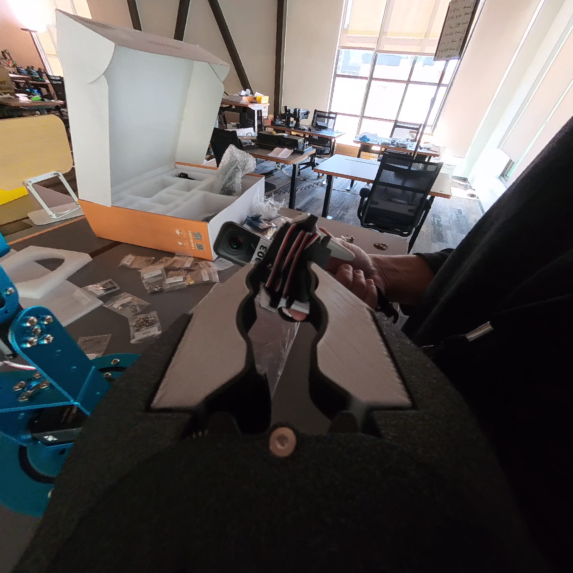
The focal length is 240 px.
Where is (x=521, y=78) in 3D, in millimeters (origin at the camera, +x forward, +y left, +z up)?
(3760, -3681, 3256)

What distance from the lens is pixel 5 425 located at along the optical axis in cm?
15.6

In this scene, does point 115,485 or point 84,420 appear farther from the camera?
point 84,420

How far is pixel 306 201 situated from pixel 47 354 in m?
3.514

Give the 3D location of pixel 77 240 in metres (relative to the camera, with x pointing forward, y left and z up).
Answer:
(0.520, 0.453, 0.099)

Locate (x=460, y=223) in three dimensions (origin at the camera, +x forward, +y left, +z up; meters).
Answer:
(3.340, -2.419, 0.877)

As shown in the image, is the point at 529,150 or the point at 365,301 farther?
the point at 529,150

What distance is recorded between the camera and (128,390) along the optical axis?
6.6cm

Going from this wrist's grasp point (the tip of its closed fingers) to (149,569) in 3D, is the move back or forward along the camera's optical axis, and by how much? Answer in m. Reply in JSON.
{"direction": "back", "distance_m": 0.116}

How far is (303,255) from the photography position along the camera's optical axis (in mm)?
150

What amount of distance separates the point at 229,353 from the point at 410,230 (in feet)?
7.980

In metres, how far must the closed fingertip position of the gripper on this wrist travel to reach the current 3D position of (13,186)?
1.372

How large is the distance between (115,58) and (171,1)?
7.425 metres

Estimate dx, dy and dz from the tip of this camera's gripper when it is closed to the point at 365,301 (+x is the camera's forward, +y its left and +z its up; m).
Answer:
(0.102, -0.084, -0.030)

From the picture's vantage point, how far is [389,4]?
4.096m

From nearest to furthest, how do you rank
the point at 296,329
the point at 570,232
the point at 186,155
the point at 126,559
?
1. the point at 126,559
2. the point at 570,232
3. the point at 296,329
4. the point at 186,155

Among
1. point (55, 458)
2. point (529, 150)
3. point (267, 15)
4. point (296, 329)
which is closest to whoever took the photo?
point (55, 458)

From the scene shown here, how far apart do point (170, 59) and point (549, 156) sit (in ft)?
2.144

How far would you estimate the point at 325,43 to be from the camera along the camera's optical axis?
4636 millimetres

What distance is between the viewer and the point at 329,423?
28.0 cm

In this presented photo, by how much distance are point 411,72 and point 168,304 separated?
620.2 cm

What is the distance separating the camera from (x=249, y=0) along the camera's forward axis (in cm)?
465.0

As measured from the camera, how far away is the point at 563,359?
0.432 feet

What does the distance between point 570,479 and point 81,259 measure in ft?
2.101

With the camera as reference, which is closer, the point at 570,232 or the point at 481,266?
the point at 570,232

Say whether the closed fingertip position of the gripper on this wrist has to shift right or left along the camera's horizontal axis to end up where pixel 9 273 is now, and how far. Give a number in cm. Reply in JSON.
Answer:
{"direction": "left", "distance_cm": 47.6}

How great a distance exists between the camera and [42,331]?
0.406ft
